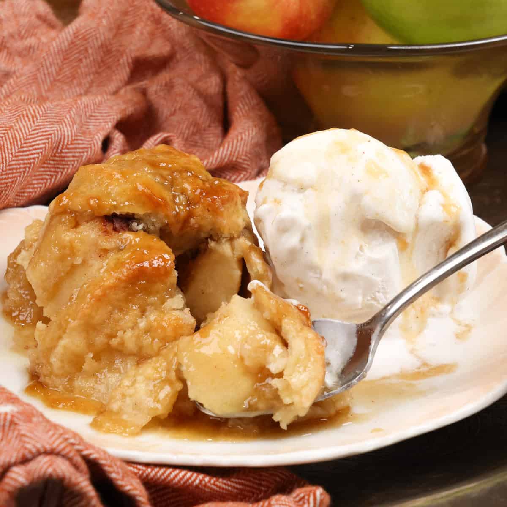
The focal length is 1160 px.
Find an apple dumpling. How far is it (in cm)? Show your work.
Location: (156, 297)
Opposite edges: (34, 221), (316, 396)
Apparent span = sqrt((316 - 34)^2 + (396 - 221)^2) = 332 px
Actual span: about 9.9 cm
Distance = focal length * actual span / apparent span = 1160 * 9.9 / 332 = 34.6 cm
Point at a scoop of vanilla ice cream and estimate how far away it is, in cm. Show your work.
Location: (359, 223)
Opposite edges: (254, 213), (473, 233)
Apparent span = sqrt((473 - 254)^2 + (233 - 213)^2) = 220 px
Actual span: about 7.1 cm
Distance = focal length * actual span / apparent span = 1160 * 7.1 / 220 = 37.4 cm
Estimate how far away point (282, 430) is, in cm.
33.0
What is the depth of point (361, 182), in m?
0.368
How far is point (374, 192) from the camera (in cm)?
36.8
